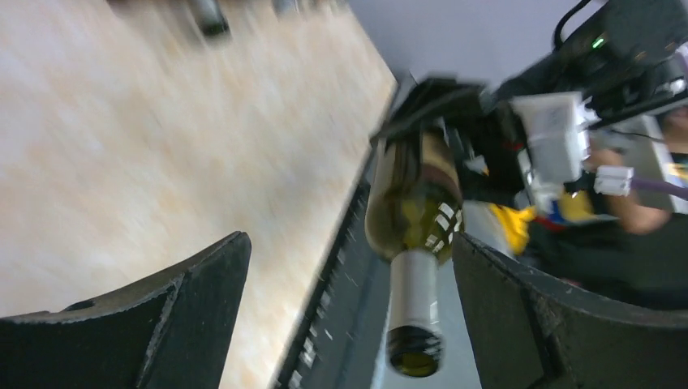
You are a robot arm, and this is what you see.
I need to center on the bottle at x=414, y=222. Shift left or right?
right
How far ahead of your fingertips is the bottle at x=414, y=222, counting only the way the gripper faces?
55 mm
